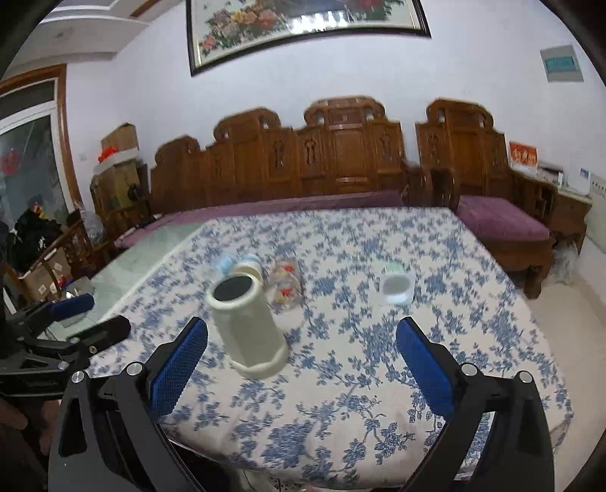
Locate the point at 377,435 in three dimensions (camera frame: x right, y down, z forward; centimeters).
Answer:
(8.7, 20.7, 19.8)

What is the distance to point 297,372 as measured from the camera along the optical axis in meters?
0.30

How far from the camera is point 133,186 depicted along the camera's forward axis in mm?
1570

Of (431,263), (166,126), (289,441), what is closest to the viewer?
(289,441)

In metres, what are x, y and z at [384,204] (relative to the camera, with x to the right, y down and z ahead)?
(0.443, -0.270, 1.179)

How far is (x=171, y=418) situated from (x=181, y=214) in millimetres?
1748

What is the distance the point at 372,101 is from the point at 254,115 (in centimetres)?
80.6

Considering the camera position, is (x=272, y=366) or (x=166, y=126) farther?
(x=166, y=126)

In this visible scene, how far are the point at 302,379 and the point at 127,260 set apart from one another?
2.872 ft

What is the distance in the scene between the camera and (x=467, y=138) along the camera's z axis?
1094mm

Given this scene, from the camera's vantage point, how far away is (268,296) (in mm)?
465

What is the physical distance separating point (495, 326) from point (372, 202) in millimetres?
1037

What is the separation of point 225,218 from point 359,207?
0.68m

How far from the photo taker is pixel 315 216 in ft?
2.70

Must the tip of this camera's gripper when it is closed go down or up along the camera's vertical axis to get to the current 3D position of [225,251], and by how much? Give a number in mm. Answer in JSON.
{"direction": "up", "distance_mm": 47}

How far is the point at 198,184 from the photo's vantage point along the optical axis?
5.531ft

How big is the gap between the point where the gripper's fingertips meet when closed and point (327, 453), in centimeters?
19.6

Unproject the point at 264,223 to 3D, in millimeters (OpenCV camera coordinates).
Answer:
(-136, -112, 833)

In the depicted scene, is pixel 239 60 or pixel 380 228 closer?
pixel 380 228

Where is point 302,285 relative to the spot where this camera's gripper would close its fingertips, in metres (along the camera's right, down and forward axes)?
(-0.001, 0.028, 0.351)

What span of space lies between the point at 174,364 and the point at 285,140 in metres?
1.58

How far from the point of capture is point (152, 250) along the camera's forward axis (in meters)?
0.80

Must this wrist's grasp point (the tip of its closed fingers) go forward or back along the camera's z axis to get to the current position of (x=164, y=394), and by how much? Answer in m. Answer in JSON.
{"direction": "back", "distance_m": 0.065}

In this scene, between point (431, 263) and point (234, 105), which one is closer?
point (431, 263)

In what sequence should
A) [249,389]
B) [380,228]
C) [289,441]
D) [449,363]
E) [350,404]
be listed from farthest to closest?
[380,228], [249,389], [350,404], [289,441], [449,363]

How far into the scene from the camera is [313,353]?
1.073 feet

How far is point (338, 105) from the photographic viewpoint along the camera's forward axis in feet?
4.15
